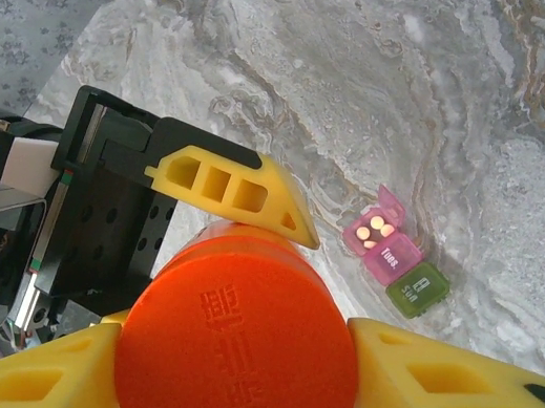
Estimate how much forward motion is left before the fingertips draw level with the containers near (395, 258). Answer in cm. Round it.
The containers near (395, 258): 20 centimeters.
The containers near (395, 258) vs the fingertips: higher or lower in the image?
In the image, the containers near (395, 258) appears higher than the fingertips.
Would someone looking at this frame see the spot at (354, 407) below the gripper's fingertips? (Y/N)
Y.
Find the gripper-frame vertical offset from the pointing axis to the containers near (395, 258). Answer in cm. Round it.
Move 12 centimeters down.
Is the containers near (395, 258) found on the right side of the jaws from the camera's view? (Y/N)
Y.
